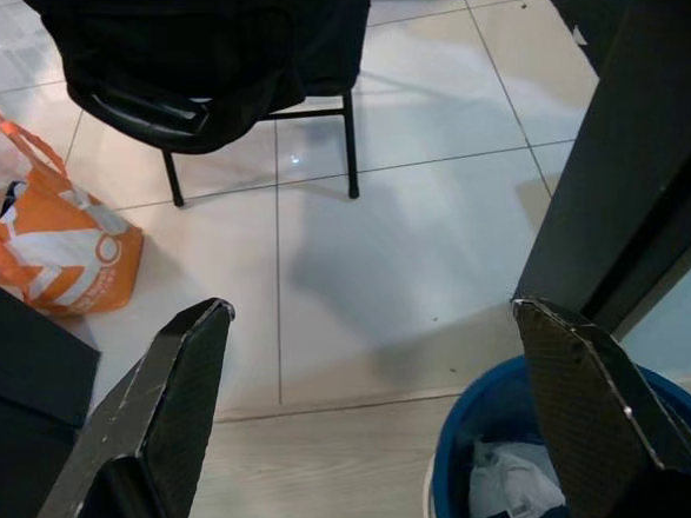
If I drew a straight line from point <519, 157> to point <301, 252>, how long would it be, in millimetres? 514 mm.
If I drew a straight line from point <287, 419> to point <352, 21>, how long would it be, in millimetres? 635 mm.
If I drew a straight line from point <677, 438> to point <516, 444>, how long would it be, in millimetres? 716 mm.
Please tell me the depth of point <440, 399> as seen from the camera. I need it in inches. 32.3 in.
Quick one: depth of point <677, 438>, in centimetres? 6.6 cm.
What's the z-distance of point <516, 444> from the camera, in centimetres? 70.5 cm.
